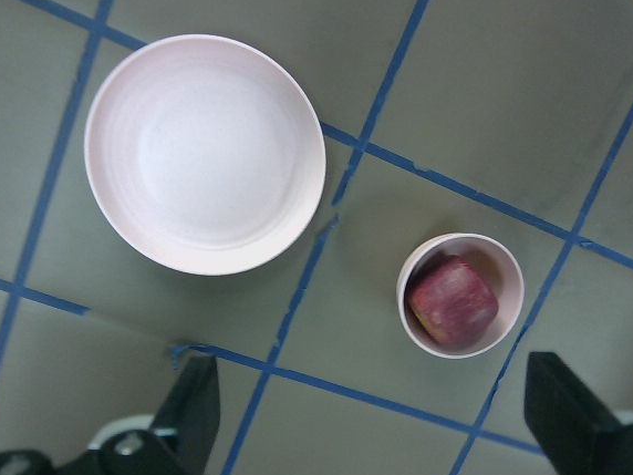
Prompt: What's the distance from my viewpoint to the spot at pixel x=114, y=141?
Response: Approximately 17.1in.

Prompt: What is the depth value of the spot at pixel x=380, y=284?
Response: Approximately 20.1in.

Prompt: The spot at pixel x=341, y=78 is how far from the camera?
Response: 18.1in from the camera.

Prompt: I'm wondering how far the spot at pixel x=380, y=284 is from the spot at pixel x=341, y=78.
Response: Around 7.8in.

Prompt: Estimate depth: the spot at pixel x=448, y=115.
Response: It's 18.9in away.

Prompt: Give me the depth of the spot at pixel x=571, y=72.
Response: Around 19.1in.

Prompt: What depth does the camera see the spot at pixel x=626, y=85 at?
Response: About 19.5in from the camera.

Prompt: Can you estimate how far the spot at pixel x=114, y=141 is from the spot at pixel x=571, y=72?
Response: My estimate is 16.5in.

